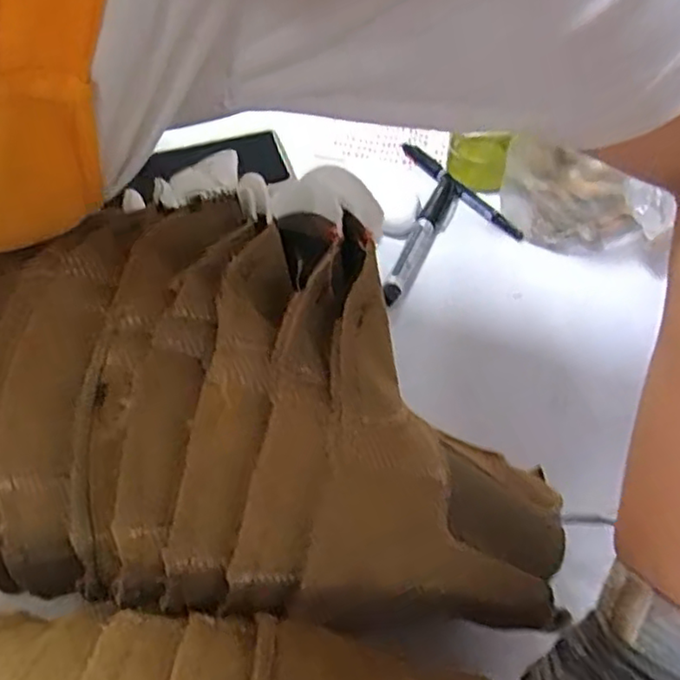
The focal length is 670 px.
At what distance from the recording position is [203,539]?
27.5 centimetres

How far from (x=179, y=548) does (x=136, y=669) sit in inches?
1.88

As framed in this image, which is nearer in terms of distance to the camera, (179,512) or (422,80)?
(422,80)

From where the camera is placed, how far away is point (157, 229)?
0.341m

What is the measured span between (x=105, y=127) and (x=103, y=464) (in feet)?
0.431

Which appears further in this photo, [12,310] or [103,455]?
[12,310]

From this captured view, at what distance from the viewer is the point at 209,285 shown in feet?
1.033

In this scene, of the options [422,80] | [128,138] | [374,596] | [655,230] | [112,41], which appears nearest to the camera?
[112,41]

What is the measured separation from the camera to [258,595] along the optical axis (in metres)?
0.283

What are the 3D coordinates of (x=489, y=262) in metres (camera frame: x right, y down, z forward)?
(0.119, -0.062, 0.530)

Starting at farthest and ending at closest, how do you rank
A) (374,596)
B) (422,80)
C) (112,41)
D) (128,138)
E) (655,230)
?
(655,230) → (374,596) → (128,138) → (422,80) → (112,41)

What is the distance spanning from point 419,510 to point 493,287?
0.276 m

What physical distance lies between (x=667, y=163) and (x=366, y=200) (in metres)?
0.148

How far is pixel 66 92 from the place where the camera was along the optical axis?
0.704 feet

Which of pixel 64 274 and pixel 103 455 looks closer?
pixel 103 455

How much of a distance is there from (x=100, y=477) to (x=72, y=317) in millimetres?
70

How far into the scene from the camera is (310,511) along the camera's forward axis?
0.269 m

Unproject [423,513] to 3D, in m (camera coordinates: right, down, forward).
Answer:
(0.035, 0.072, 0.281)

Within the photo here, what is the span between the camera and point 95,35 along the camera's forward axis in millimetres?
196

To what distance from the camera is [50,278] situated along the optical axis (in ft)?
1.006

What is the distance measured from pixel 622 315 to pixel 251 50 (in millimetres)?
363

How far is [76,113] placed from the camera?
22.8cm

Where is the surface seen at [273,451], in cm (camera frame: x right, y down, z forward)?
(-2.6, 4.4, 26.8)
